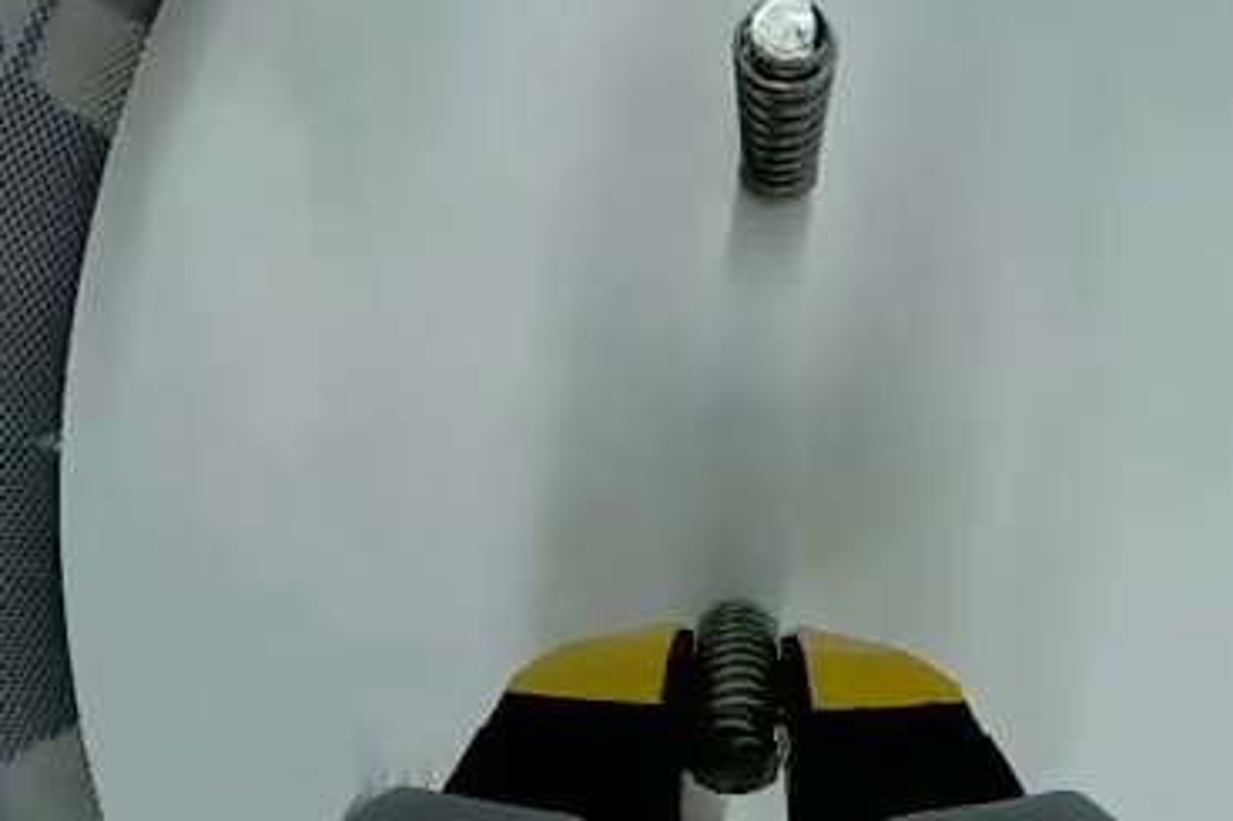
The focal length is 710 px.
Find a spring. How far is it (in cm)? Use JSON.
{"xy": [785, 41], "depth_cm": 9.3}
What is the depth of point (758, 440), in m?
0.14
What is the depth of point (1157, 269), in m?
0.14
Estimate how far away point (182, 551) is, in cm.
14.3
